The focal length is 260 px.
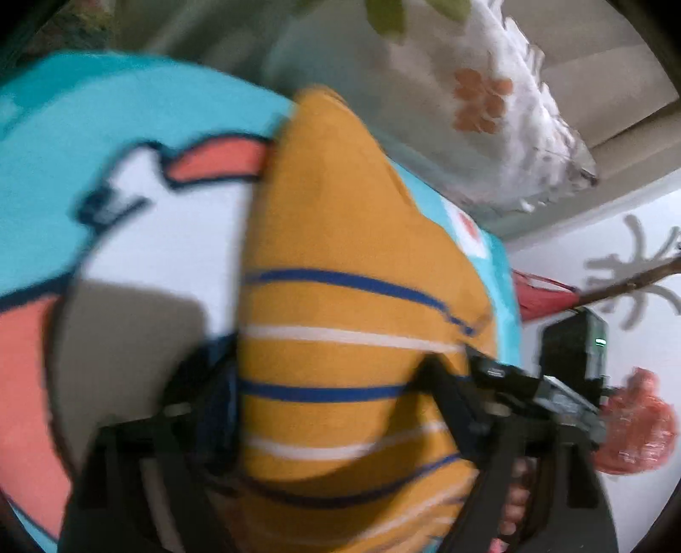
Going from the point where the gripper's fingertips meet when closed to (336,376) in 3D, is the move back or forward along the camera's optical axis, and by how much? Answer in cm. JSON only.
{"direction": "back", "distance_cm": 4.4}

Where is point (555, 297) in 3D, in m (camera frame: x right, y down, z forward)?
(0.694, 0.040, 0.617)

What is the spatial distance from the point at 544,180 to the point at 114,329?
467 millimetres

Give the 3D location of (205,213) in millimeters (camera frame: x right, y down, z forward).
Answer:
(-64, -35, 113)

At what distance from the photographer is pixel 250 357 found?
0.092 meters

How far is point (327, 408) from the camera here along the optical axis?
0.083 metres

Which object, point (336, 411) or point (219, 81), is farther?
point (219, 81)

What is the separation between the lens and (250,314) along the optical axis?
0.100m

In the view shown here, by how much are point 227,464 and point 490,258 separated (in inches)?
19.54

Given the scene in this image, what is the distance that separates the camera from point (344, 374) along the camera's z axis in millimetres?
87

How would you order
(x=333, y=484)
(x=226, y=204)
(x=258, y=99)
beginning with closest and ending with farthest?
(x=333, y=484), (x=226, y=204), (x=258, y=99)

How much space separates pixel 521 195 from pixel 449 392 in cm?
38.8

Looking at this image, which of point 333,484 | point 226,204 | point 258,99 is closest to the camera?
point 333,484

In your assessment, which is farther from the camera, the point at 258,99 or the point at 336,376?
the point at 258,99

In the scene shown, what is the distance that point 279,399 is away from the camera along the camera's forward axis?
83mm

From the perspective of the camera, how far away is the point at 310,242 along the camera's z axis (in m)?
0.104

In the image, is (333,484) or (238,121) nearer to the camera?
(333,484)

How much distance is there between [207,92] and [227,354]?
16.7 cm

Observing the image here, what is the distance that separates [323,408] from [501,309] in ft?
1.349

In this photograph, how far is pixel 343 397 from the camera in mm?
86

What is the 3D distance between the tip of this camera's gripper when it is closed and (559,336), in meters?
0.231

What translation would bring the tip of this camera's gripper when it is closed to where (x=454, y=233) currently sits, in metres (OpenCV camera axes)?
(0.155, -0.103, 0.187)

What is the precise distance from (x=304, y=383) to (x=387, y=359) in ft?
0.108

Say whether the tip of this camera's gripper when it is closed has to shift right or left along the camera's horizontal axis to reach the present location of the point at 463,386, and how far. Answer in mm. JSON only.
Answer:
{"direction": "right", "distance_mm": 47}

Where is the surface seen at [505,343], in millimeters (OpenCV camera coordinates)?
(285, 99, 371)

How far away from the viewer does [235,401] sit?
91 mm

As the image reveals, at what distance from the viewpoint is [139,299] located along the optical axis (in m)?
0.084
